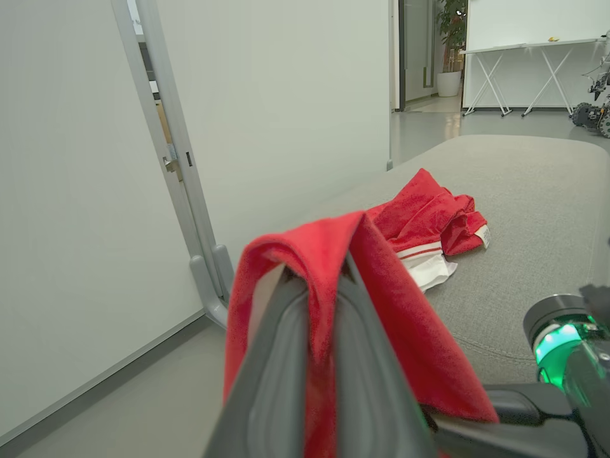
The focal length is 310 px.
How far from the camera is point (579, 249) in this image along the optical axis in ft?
1.53

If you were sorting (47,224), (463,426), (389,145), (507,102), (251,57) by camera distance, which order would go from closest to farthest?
(463,426) → (47,224) → (251,57) → (389,145) → (507,102)

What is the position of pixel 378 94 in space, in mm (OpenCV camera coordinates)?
(299, -546, 1235)

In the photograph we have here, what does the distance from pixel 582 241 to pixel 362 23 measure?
3.260 ft

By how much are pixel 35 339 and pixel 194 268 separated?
339 millimetres

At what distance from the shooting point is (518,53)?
2.98 meters

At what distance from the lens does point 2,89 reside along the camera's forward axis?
482 millimetres

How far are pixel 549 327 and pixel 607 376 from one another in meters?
0.05

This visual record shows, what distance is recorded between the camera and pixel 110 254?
26.23 inches

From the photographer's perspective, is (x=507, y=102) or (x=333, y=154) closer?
(x=333, y=154)

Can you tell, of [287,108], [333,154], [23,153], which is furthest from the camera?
[333,154]

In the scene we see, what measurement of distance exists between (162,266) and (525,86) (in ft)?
12.57

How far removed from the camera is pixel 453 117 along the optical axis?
3.43 meters

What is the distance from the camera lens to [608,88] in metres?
1.97

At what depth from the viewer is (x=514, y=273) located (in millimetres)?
417

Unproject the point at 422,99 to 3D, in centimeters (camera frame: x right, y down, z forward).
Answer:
(176.5, -194.3, 455.1)

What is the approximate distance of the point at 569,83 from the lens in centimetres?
275.5

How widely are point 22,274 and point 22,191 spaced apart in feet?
0.50

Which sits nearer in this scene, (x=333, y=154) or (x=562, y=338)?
(x=562, y=338)

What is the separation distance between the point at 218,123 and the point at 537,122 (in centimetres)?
331.2

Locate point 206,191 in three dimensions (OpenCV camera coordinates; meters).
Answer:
(-0.249, -0.096, 0.797)

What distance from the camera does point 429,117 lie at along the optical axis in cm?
357.7

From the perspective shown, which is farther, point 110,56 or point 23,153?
point 110,56
